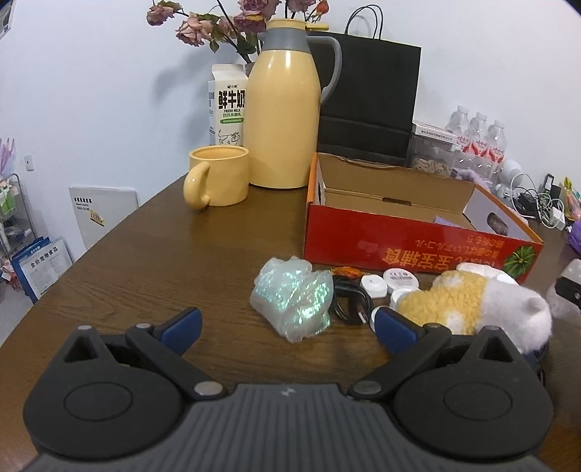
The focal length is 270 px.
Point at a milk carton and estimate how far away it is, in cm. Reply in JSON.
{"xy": [227, 105], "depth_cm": 50.1}
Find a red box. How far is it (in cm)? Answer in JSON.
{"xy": [399, 247], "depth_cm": 27.5}
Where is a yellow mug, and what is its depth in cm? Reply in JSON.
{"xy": [217, 176], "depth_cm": 38.1}
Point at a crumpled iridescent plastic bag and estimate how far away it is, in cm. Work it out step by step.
Pixel: (294, 297)
Edges: (278, 333), (309, 263)
Apparent size = sqrt((309 - 278)**2 + (333 - 263)**2) = 77 px
Physical size ~ 6.0 cm
Distance = focal length * physical size / apparent size = 270 * 6.0 / 77 = 21.0 cm
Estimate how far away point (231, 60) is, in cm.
59.3
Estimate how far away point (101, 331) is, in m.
0.190
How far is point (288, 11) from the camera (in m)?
0.391
